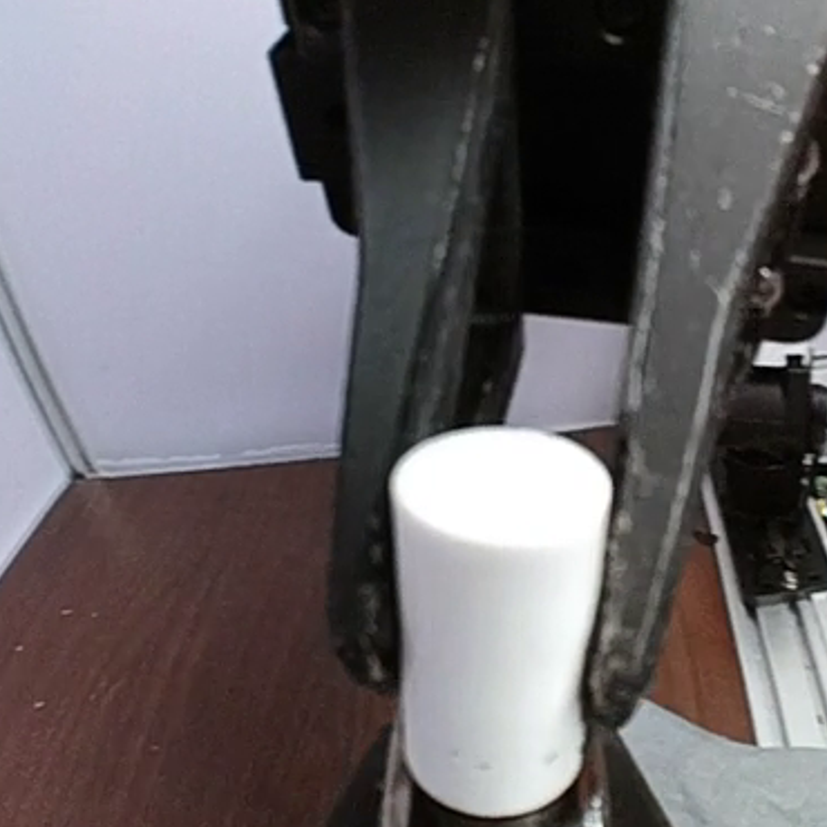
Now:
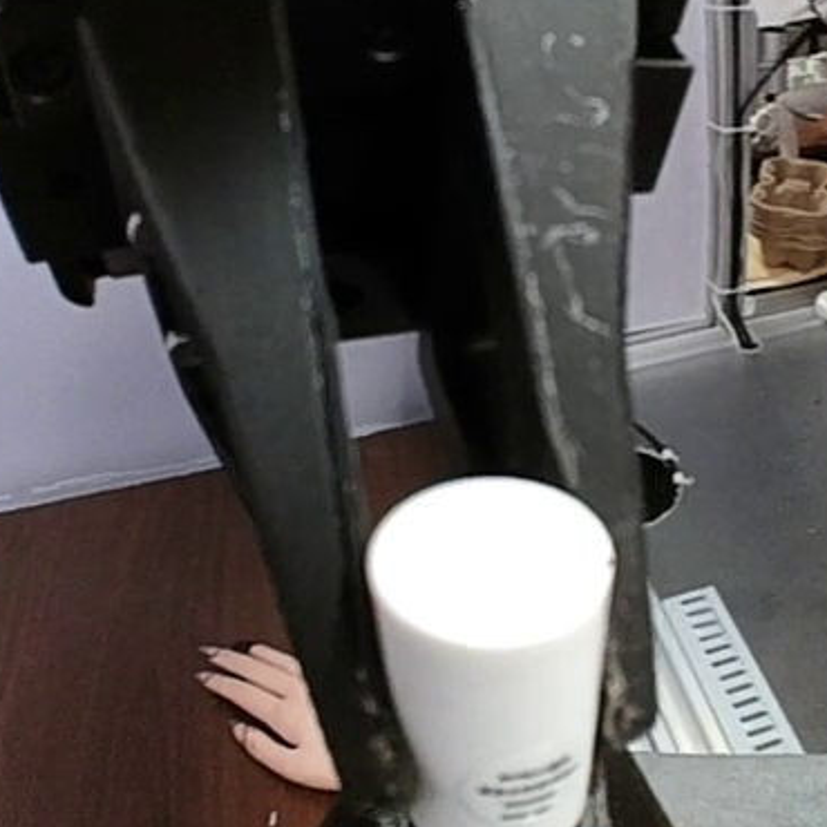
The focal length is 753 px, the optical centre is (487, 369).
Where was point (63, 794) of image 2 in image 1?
[244, 732]
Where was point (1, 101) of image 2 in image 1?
moved
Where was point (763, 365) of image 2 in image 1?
out of view
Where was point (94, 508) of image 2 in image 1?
[309, 473]
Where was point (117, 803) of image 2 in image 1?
[298, 746]
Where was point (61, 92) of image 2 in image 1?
moved
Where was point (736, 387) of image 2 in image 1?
out of view
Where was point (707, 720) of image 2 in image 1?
out of view
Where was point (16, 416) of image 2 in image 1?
[240, 379]
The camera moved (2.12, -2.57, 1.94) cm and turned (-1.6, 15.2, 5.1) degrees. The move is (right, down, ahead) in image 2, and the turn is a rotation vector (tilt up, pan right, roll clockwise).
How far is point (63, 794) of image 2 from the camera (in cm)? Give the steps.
In image 1: (244, 732)
Lens distortion: too large to triangulate
Depth by eye: about 39.5 cm
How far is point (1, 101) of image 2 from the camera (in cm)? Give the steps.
In image 1: it moved, so can't triangulate
Depth by eye: about 7.8 cm
